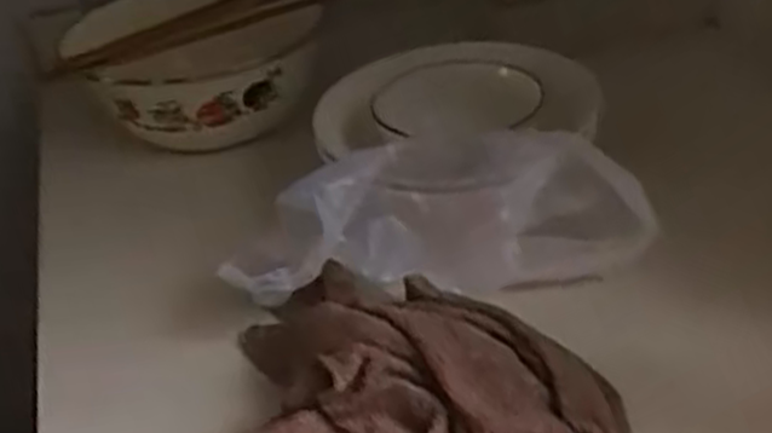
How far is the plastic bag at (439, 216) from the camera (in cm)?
55.3
